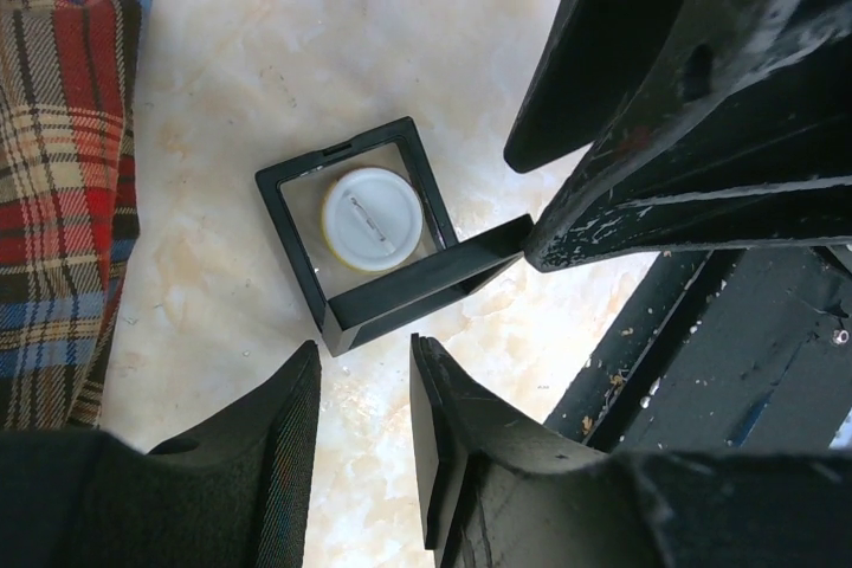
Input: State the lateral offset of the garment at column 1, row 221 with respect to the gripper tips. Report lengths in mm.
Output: Left 108 mm
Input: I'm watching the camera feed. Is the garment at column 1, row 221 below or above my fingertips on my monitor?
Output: Above
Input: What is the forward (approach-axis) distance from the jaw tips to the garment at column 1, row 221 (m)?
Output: About 0.028 m
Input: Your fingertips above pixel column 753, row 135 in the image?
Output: No
